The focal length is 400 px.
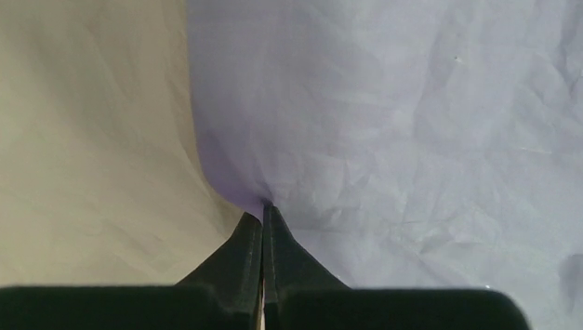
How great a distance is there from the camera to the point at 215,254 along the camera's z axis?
9.6cm

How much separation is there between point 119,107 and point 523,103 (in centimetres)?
12.5

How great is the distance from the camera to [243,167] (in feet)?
0.458

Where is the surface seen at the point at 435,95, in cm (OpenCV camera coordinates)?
(4.2, -2.1, 11.9)

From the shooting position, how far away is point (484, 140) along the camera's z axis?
124 mm

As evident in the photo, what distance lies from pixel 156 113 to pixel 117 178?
0.032m

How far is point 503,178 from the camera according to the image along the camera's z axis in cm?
13.0

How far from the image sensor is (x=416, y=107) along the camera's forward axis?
0.122 m

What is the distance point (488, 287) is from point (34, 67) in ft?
0.586

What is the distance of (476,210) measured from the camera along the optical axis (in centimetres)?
13.6

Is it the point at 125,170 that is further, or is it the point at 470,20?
the point at 125,170

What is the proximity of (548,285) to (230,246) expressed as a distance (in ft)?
0.395

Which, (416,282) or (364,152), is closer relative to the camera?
(364,152)

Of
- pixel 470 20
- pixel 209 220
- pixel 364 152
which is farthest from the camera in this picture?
pixel 209 220

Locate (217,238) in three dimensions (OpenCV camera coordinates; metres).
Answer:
(-0.029, 0.028, 0.154)

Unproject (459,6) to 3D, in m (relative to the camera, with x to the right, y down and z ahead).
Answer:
(0.044, -0.042, 0.107)

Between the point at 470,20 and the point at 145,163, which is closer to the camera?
the point at 470,20

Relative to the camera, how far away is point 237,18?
0.115 meters

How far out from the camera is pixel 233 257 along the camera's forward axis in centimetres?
9.4

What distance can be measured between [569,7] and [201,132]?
0.361ft

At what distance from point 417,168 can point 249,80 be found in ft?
0.199

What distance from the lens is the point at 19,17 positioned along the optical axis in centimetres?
12.1

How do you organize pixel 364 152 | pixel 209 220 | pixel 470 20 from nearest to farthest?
pixel 470 20, pixel 364 152, pixel 209 220
